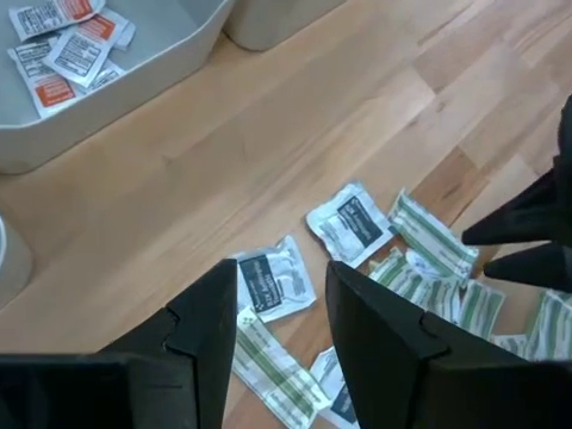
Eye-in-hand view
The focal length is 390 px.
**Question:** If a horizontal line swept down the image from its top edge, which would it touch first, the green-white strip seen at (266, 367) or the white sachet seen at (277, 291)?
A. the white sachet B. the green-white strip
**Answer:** A

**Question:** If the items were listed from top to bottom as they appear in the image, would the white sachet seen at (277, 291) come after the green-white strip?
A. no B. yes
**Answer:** A

